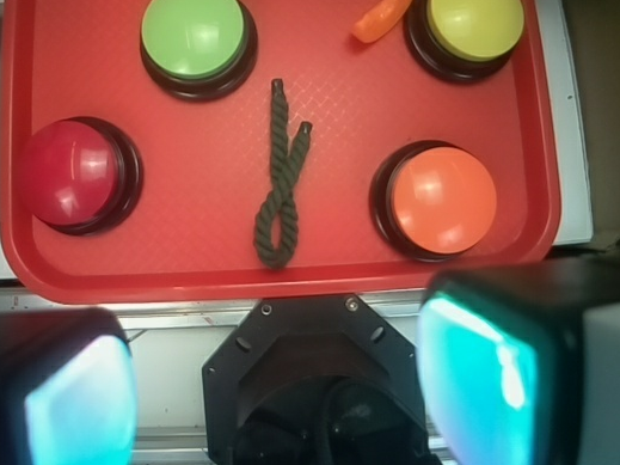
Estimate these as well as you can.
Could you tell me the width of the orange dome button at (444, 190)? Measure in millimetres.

71 mm

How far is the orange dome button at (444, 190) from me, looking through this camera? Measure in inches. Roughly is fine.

10 in

